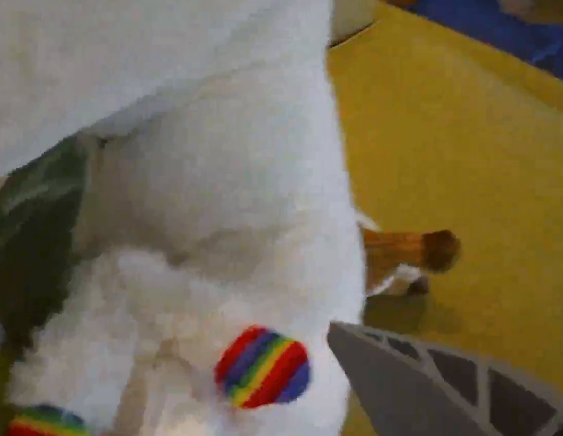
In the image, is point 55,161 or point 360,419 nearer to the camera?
point 55,161

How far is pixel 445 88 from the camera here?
2.338 feet

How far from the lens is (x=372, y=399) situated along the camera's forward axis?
10.3 centimetres

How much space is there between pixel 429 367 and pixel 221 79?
22.0 cm

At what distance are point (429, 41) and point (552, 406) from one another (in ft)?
2.72

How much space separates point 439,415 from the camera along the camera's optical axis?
0.08 metres

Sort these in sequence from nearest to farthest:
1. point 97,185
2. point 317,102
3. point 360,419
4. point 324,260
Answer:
point 324,260 < point 317,102 < point 97,185 < point 360,419

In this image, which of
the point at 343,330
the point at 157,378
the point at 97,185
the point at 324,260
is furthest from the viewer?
the point at 97,185

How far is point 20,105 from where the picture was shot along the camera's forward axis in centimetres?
13.3

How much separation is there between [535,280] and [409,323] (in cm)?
14.5

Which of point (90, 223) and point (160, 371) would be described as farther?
point (90, 223)

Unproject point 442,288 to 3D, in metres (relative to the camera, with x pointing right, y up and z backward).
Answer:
(0.140, -0.061, -0.458)

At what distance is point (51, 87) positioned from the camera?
138 millimetres

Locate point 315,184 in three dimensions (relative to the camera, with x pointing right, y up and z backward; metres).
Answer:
(0.020, 0.018, -0.278)

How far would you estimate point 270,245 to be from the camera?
0.843ft

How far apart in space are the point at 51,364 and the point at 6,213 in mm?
73

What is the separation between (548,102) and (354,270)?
70.9 cm

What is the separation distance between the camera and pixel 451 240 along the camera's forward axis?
1.243ft

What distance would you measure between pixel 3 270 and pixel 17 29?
108mm

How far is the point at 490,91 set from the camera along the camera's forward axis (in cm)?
73.5

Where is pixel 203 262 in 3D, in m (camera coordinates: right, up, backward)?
(-0.038, -0.024, -0.260)

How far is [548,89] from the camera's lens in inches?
34.11

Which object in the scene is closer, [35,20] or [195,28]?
[35,20]
